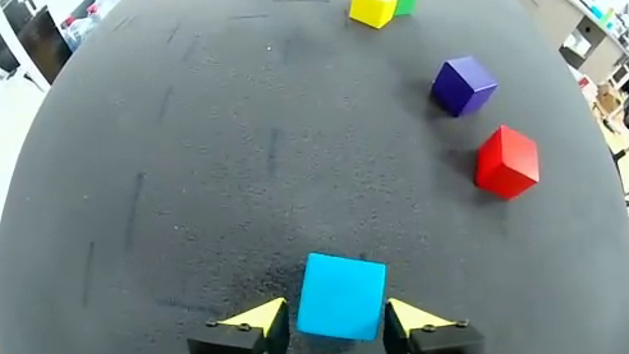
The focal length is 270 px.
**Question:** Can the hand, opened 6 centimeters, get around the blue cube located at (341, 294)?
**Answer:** Yes.

